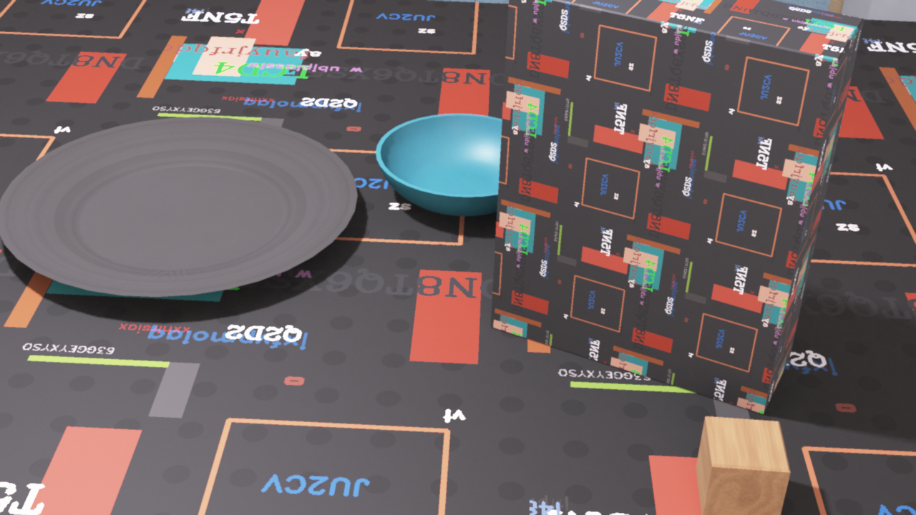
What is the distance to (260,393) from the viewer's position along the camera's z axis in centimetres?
67.3

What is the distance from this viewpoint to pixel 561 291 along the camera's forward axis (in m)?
0.692

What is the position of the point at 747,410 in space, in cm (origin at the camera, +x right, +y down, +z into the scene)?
(15.5, 8.2, 67.3)

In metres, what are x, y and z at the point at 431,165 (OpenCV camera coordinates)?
(-0.018, -0.064, 0.876)

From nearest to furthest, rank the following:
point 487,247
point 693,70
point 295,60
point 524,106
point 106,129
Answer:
point 693,70 < point 524,106 < point 487,247 < point 106,129 < point 295,60

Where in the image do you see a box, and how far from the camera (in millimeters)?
[667,182], 628 millimeters

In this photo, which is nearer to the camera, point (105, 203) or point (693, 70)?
point (693, 70)

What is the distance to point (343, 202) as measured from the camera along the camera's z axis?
2.661 feet

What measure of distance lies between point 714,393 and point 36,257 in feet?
1.318

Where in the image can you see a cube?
(741, 467)

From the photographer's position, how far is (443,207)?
801mm

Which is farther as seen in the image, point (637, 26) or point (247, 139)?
point (247, 139)

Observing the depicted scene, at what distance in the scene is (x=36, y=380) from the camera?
675 millimetres

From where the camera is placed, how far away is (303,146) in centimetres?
87.3

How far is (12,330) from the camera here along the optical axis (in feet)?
2.335

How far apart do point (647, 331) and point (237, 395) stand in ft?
0.730

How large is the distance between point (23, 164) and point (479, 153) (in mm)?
317

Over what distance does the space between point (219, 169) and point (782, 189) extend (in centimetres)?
41.7

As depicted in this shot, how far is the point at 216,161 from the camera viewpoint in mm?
872
